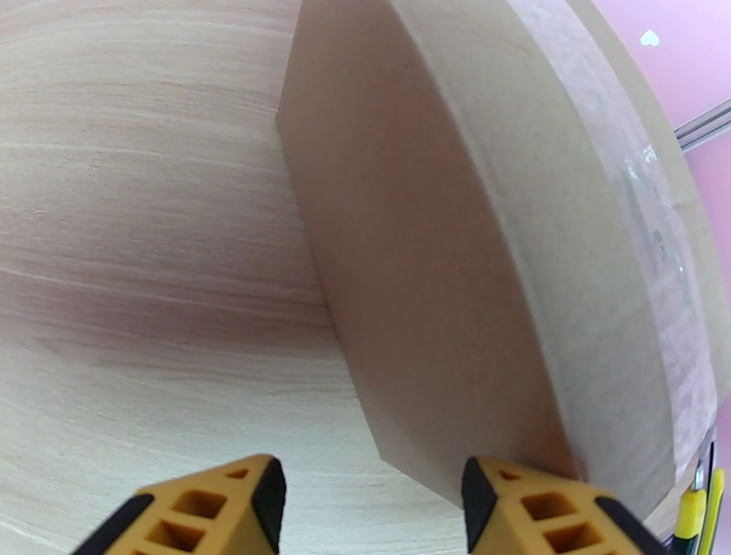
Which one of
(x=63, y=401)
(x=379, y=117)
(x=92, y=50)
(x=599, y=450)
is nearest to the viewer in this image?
(x=599, y=450)

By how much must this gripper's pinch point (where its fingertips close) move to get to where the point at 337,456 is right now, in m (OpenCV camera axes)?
(-0.022, 0.051, 0.115)

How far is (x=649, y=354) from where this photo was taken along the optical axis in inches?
3.15

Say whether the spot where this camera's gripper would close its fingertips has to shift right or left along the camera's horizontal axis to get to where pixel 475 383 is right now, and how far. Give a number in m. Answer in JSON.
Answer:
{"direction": "right", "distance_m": 0.024}

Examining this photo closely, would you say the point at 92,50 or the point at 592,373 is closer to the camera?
the point at 592,373

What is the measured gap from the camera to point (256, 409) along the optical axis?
19.6 cm

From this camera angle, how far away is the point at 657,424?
3.08 inches

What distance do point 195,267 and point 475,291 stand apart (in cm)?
16.9

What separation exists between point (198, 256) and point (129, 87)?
5.74 inches

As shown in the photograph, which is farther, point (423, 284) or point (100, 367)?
point (100, 367)

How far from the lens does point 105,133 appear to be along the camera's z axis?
19.1 cm

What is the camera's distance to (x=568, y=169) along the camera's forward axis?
0.08m

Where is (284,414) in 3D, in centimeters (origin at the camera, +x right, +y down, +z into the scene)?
(-4.8, 7.2, 20.0)

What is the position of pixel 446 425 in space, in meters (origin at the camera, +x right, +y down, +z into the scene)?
(0.024, 0.046, 0.117)

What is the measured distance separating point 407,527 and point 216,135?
0.28 metres

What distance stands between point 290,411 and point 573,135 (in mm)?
188

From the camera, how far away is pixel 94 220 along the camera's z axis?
0.595 ft

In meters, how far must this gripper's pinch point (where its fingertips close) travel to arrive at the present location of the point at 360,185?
0.09

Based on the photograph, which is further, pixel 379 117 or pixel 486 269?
pixel 379 117

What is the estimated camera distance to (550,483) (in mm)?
69

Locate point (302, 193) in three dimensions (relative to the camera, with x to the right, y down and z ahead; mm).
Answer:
(-38, -50, 207)

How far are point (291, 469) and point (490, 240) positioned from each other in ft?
0.59

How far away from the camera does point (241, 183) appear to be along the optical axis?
0.22 meters

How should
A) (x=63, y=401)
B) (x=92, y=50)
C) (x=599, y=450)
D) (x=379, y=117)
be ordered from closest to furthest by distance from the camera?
(x=599, y=450) < (x=379, y=117) < (x=63, y=401) < (x=92, y=50)

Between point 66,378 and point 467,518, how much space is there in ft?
0.70

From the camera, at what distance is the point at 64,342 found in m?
0.16

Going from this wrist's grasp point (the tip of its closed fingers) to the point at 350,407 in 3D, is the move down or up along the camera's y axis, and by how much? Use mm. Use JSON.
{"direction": "down", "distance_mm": 23}
